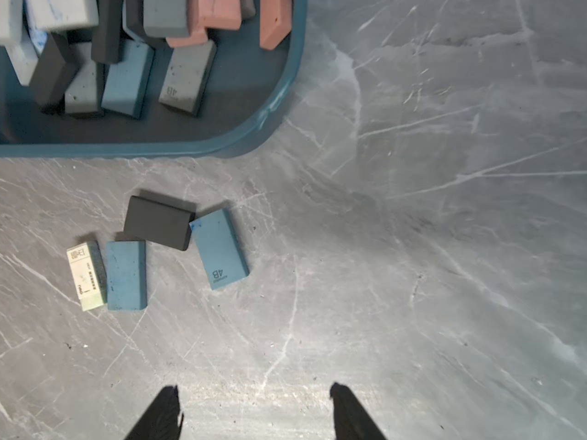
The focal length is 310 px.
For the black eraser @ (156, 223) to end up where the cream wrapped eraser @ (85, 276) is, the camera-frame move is 5.1 cm left, 3.4 cm down and 0.7 cm forward.
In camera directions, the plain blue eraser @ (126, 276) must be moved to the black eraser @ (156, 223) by 2.2 cm right, 3.3 cm up and 0.3 cm back.
